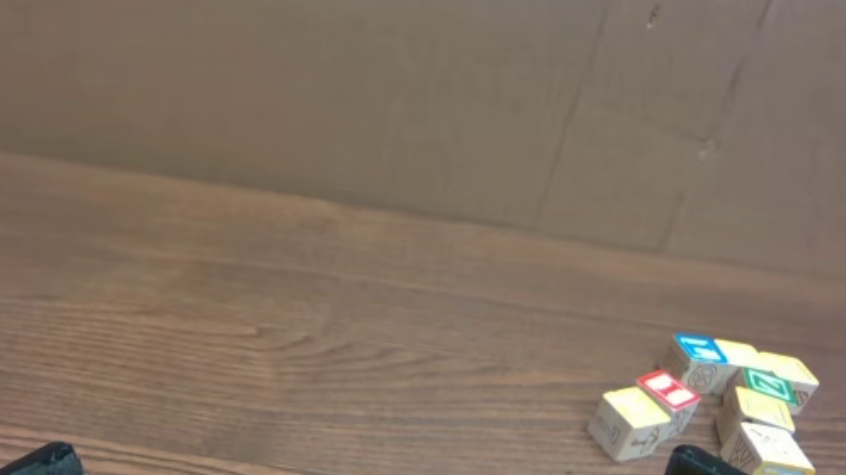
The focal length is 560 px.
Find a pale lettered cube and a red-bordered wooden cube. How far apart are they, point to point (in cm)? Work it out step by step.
Pale lettered cube: at (628, 423), depth ≈ 32.1 cm
Red-bordered wooden cube: at (674, 395), depth ≈ 34.7 cm
Offset in the image plane ≈ 4.3 cm
Depth offset = 34.7 - 32.1 = 2.6 cm
Total distance = √(offset in the image plane² + depth offset²) = √(4.3² + 2.6²) = 5.0 cm
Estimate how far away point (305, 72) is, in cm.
56.2
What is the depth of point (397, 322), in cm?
42.9
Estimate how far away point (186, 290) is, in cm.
43.1
